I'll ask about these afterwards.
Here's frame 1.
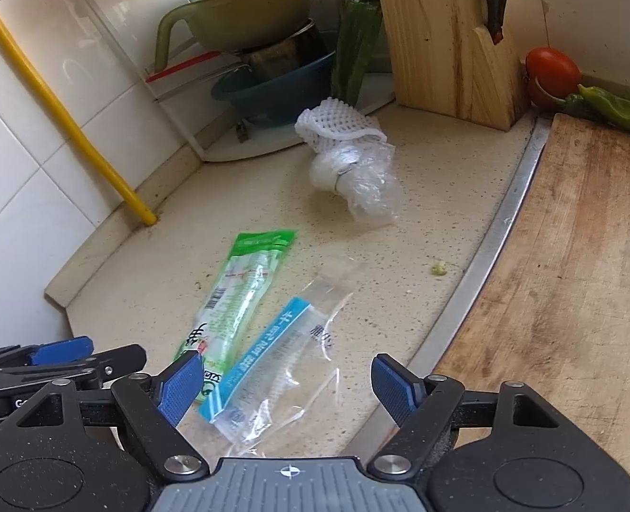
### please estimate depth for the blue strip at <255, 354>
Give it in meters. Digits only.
0.242

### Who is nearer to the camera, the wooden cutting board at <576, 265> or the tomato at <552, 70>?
wooden cutting board

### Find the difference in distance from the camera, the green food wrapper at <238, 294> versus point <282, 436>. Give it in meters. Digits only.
0.099

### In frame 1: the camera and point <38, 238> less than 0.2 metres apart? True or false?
false

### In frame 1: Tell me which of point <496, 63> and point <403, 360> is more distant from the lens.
point <496, 63>

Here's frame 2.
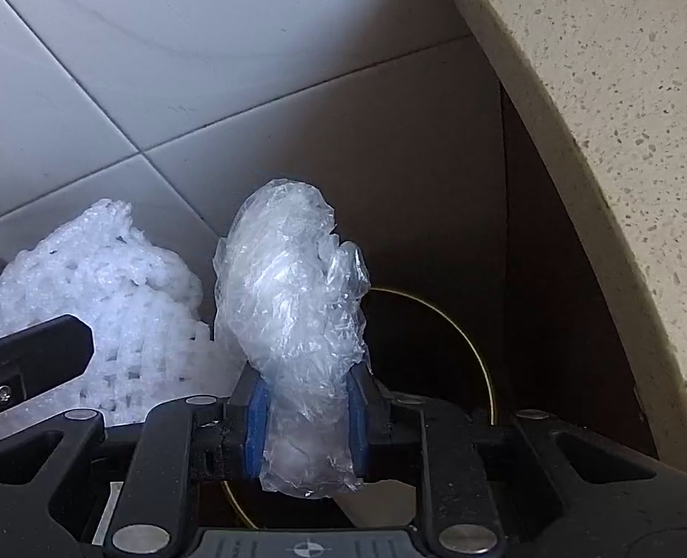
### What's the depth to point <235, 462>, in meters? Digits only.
0.093

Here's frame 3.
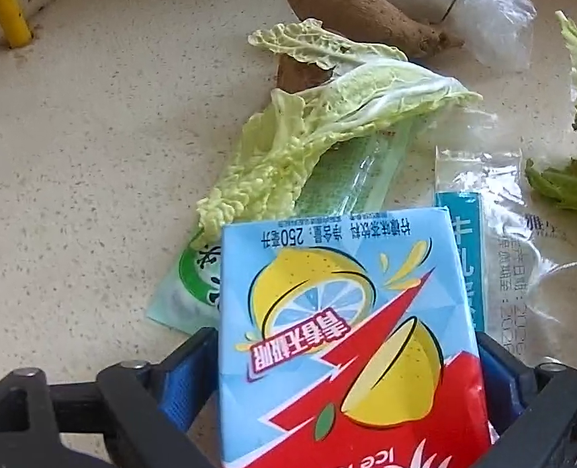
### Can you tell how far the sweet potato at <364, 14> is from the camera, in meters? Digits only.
0.237

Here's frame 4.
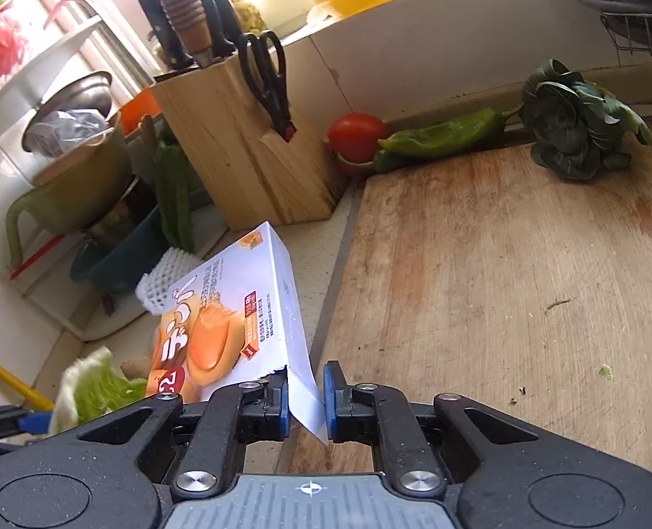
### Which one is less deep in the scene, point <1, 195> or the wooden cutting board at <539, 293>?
wooden cutting board at <539, 293>

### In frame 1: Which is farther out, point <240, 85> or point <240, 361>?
point <240, 85>

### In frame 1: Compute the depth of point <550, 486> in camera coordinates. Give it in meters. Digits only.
0.043

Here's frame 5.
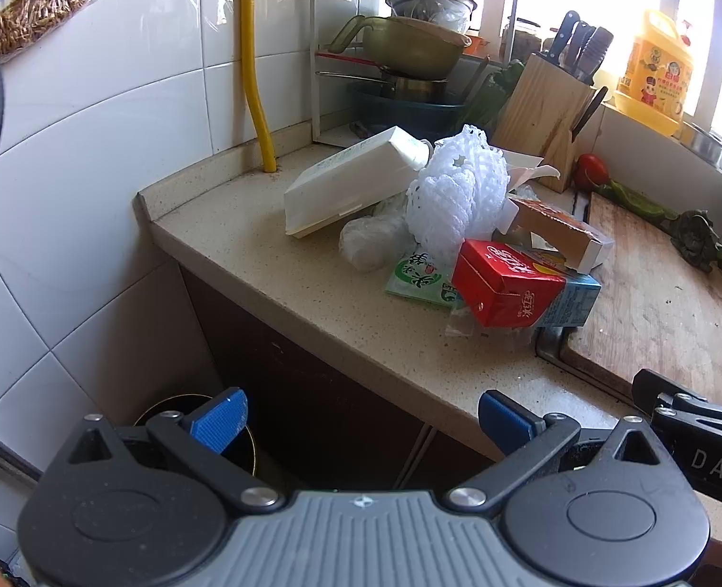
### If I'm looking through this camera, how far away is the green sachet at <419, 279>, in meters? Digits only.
0.309

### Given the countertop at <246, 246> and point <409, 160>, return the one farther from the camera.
countertop at <246, 246>

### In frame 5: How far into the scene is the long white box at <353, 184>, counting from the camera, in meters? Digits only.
0.307

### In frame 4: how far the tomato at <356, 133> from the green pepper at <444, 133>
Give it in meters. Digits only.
0.088

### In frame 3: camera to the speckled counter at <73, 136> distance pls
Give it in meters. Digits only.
0.238

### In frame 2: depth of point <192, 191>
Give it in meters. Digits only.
0.369

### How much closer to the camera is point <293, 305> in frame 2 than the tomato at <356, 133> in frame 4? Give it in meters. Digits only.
0.229

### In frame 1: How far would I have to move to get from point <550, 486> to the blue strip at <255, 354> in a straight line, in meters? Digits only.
0.217

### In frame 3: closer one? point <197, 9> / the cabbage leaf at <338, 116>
cabbage leaf at <338, 116>

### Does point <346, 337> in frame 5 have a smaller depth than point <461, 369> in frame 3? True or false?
false

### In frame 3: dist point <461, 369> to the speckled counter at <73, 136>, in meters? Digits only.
0.218

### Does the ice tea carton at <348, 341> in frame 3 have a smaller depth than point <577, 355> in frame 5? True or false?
true

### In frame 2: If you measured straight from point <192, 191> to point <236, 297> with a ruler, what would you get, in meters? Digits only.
0.248

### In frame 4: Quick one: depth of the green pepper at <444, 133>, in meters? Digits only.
0.328

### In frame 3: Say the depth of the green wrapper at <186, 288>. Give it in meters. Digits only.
0.179

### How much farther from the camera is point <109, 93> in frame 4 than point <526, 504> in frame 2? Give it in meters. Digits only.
0.362

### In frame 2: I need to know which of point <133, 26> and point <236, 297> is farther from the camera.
point <133, 26>

